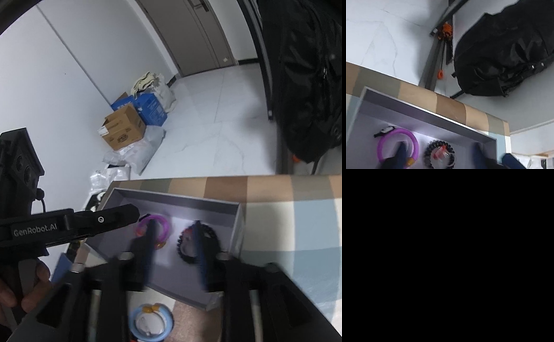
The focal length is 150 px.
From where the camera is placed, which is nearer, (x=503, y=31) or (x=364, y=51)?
(x=503, y=31)

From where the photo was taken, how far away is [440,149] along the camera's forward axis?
7.22 inches

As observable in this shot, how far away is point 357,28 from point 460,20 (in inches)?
28.94

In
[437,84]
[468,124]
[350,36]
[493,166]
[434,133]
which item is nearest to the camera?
[493,166]

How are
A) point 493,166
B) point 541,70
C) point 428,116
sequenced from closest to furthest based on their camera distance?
point 493,166 → point 428,116 → point 541,70

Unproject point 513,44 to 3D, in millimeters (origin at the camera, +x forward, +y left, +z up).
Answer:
(362, -169, 111)

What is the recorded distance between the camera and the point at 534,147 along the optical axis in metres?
0.71

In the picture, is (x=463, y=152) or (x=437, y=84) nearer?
(x=463, y=152)

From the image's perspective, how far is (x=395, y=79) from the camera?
8.19 inches

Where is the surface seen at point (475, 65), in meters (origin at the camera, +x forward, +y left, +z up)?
(0.463, -0.080, 0.062)

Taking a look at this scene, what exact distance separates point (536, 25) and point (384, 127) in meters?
0.42

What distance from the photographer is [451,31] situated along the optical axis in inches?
42.93

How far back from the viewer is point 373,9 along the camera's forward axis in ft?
2.67

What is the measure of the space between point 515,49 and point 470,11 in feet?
2.63

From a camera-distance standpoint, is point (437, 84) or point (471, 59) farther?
point (437, 84)

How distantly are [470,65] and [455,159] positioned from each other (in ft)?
1.08

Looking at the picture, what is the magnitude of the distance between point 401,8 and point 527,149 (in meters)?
1.30

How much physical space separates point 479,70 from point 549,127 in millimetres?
308

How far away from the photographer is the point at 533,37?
0.33m

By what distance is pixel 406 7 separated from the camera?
1.04 metres

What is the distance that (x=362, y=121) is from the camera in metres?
0.15

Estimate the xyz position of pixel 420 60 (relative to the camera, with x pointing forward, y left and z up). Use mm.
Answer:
(865, 171, 145)

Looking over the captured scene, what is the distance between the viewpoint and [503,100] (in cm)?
52.0
